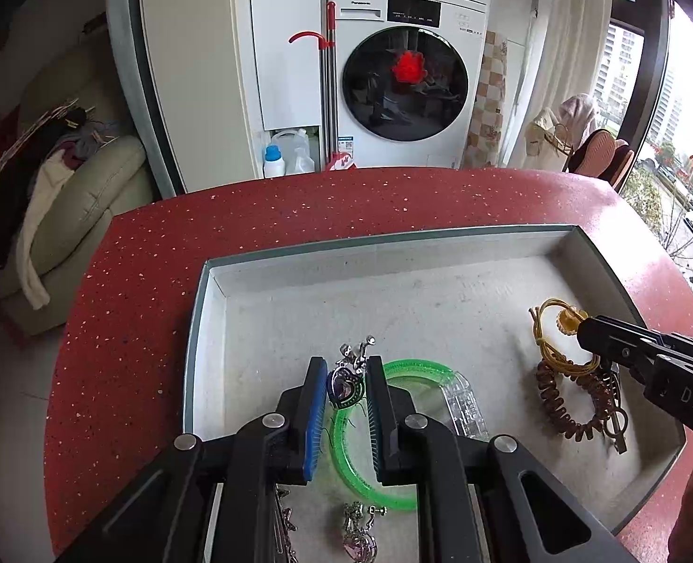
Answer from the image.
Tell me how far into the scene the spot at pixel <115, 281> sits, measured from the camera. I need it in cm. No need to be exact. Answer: That's 20 centimeters.
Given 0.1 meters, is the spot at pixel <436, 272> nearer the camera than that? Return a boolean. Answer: False
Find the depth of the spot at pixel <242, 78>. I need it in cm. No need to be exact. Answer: I'd estimate 62 centimeters.
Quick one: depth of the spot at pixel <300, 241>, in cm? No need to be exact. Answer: It's roughly 22 centimeters from the lens.
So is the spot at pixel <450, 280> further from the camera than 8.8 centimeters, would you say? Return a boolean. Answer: True
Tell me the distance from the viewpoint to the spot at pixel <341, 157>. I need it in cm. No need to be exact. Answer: Approximately 98 centimeters.
